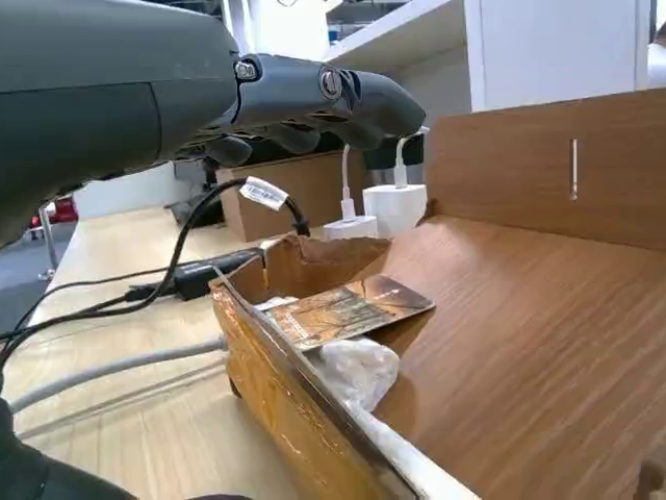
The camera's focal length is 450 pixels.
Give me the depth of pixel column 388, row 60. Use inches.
23.3 inches or so.
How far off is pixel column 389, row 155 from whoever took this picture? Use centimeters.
Its depth is about 61.0 centimeters.
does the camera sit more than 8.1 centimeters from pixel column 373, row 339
yes
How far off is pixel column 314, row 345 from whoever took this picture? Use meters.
Pixel column 314, row 345 sits about 0.188 meters away.
